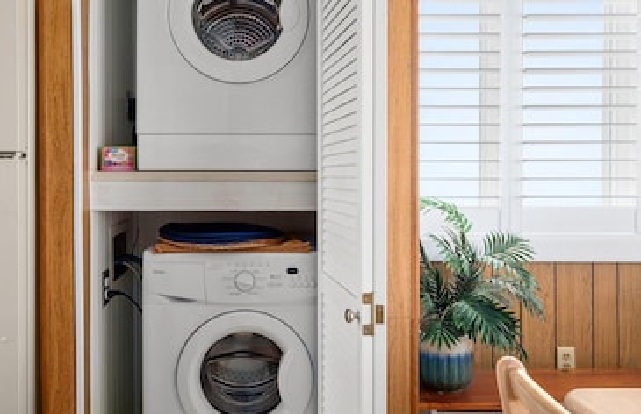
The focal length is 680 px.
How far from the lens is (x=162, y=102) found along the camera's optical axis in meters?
2.09

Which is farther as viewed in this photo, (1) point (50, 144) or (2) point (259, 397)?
(2) point (259, 397)

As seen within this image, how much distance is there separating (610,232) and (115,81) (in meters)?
2.20

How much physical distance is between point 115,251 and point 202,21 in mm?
856

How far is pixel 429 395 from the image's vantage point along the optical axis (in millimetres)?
2599

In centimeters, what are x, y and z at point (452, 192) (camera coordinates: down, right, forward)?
(-7, 56, 304)

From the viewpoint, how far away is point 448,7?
9.83 feet

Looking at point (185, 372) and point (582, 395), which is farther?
point (185, 372)

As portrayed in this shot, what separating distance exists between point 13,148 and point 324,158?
0.84 meters

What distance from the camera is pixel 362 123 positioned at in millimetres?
1445

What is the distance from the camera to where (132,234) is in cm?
267

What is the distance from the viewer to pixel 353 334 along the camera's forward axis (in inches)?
61.0

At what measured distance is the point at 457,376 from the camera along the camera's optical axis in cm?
261

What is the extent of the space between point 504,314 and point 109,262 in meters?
1.43

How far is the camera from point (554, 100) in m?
3.07

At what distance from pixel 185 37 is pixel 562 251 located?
1.92 meters

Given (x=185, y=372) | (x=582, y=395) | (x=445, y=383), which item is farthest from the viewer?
(x=445, y=383)

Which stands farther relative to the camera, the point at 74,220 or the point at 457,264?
the point at 457,264

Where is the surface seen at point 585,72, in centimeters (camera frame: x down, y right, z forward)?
(-57, 111, 307)

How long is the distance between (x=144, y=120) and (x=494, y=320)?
1426 millimetres

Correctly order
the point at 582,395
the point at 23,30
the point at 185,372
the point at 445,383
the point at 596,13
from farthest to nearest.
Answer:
the point at 596,13 > the point at 445,383 > the point at 185,372 > the point at 23,30 > the point at 582,395

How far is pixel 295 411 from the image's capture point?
207 cm

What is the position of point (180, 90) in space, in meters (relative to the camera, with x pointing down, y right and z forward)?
(-0.37, -0.44, 2.09)
